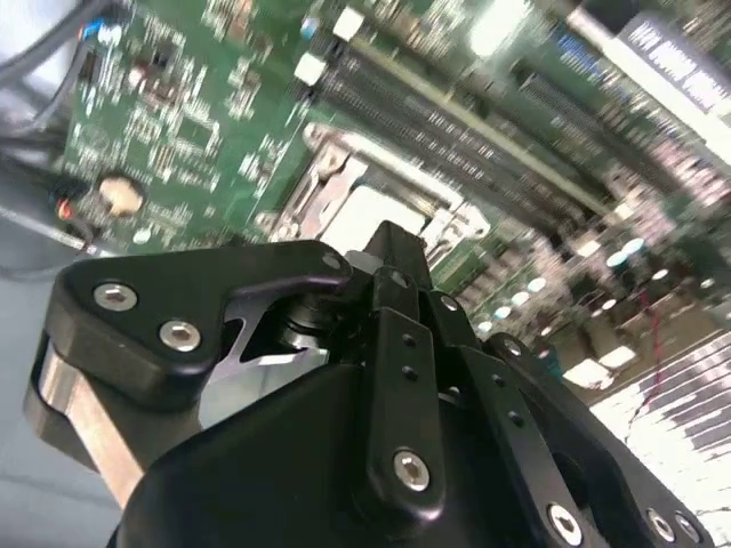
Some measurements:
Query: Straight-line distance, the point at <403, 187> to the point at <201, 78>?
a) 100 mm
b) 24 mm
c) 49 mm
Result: a
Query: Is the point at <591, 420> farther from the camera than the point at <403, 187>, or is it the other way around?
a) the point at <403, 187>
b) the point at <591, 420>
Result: a
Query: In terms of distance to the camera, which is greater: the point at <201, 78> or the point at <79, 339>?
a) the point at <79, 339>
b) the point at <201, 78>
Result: b
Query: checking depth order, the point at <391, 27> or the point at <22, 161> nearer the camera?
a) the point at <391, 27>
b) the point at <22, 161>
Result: a
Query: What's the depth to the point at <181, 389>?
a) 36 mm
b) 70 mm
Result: b
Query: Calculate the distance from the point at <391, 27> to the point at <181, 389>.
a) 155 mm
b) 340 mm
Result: a
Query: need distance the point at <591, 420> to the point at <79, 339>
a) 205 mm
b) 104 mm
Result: b
